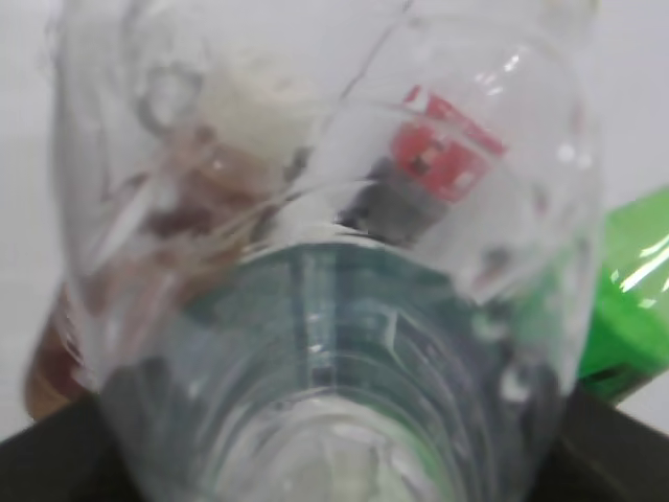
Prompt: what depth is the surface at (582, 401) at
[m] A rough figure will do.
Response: 0.08 meters

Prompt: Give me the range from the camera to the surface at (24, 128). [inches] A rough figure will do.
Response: 12 inches

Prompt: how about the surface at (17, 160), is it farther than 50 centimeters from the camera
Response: no

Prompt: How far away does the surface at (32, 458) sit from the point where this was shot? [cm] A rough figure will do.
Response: 6 centimeters

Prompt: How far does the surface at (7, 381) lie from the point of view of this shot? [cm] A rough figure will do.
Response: 20 centimeters

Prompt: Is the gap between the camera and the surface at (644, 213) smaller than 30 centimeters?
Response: yes

